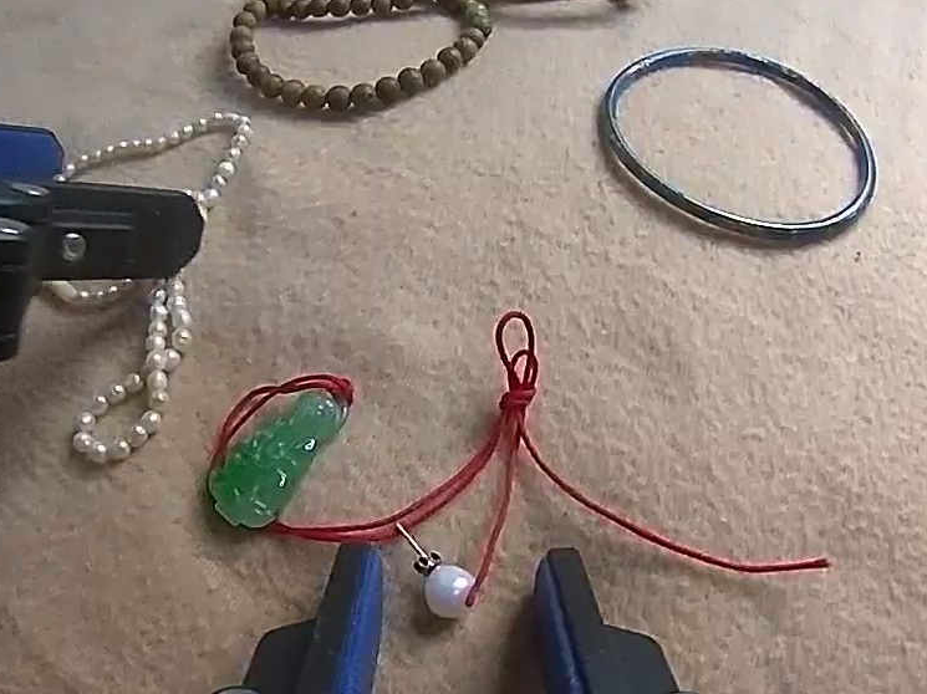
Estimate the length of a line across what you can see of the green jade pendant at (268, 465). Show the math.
True span ≈ 3.0 cm
Edge pixels: (224, 518), (329, 395)
Apparent span = √((329 - 224)² + (518 - 395)²) = 162 px
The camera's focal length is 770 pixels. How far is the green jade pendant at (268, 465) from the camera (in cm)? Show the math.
Distance from the camera = focal length · true span / apparent span = 770 · 3.0 / 162 = 14.3 cm
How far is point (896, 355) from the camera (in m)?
0.14
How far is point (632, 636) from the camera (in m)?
0.10
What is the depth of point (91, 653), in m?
0.12
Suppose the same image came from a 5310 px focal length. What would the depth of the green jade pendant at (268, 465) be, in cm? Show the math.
Distance from the camera = focal length · true span / apparent span = 5310 · 3.0 / 162 = 98.3 cm
